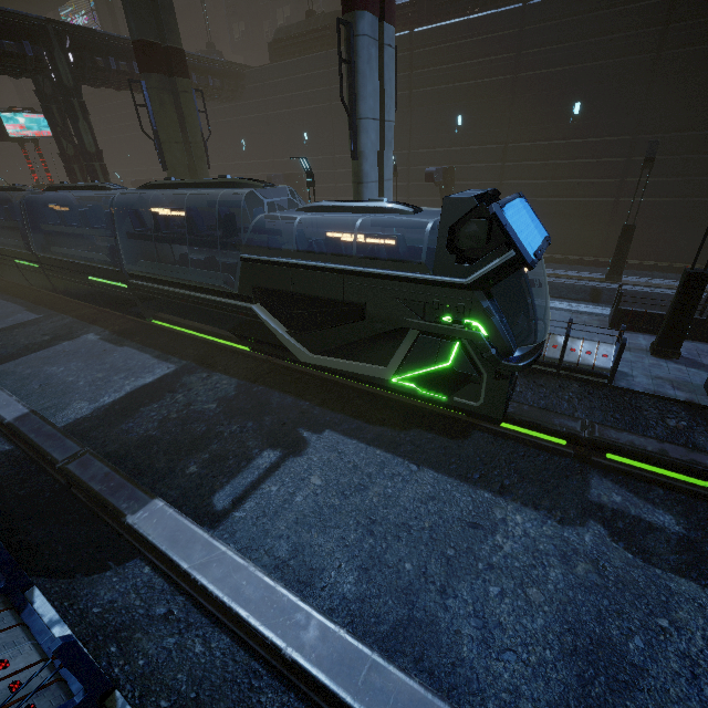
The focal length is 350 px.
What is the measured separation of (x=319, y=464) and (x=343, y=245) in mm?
6005

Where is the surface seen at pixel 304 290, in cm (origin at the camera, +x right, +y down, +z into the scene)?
(-127, -164, 912)

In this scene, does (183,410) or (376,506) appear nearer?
(376,506)

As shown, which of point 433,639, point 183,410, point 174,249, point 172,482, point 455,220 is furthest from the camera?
point 174,249

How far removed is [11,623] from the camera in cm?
454

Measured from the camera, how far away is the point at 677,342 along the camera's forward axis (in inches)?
391

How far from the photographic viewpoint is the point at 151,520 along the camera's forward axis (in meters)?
6.63

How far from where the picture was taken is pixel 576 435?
26.9ft

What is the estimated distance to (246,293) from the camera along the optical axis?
10.4 meters

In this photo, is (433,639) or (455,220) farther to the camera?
(455,220)

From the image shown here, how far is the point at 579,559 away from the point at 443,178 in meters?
20.2

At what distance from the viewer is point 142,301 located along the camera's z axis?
46.2 feet

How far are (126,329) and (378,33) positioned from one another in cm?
1567

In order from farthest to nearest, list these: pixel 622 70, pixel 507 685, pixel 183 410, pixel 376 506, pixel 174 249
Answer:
pixel 622 70 > pixel 174 249 > pixel 183 410 > pixel 376 506 > pixel 507 685

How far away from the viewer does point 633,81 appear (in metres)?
16.7

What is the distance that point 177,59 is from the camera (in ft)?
51.7

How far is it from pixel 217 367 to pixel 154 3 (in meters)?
15.6

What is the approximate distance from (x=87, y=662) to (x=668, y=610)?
26.5 ft

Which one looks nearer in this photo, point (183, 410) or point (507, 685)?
point (507, 685)

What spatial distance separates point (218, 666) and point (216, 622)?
2.28ft

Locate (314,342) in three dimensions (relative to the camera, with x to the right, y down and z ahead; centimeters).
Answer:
(-109, -32, 986)

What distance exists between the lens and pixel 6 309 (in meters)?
20.3

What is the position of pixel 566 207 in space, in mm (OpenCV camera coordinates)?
(12003, -8262, 19953)
